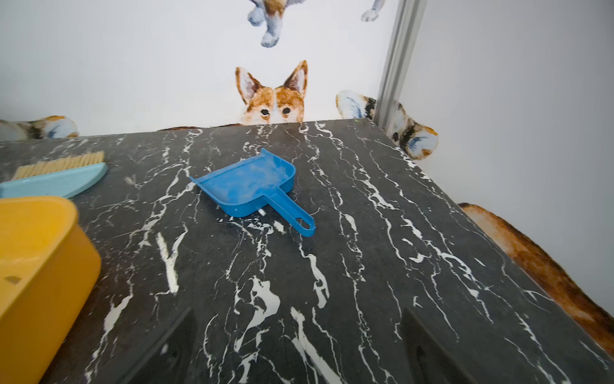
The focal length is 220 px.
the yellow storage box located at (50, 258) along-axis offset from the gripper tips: 4.9 cm.
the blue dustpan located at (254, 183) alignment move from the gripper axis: 6.4 cm to the left; 3.7 cm down.
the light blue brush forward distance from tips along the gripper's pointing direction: 22.4 cm.
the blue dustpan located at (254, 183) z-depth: 30.9 cm.
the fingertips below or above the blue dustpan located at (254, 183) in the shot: Below.
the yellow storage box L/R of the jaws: Left.
